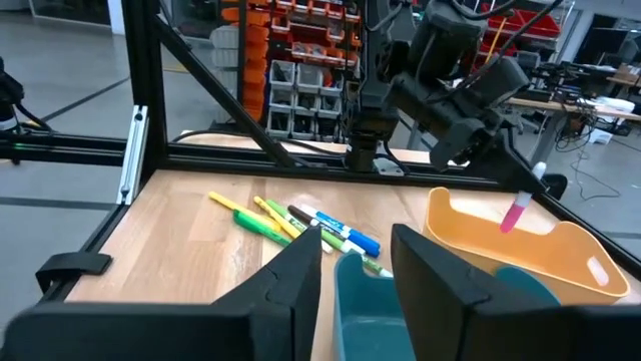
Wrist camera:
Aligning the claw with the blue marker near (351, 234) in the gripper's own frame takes 0.029m right and 0.167m down.
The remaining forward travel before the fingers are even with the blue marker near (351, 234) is 0.292m.
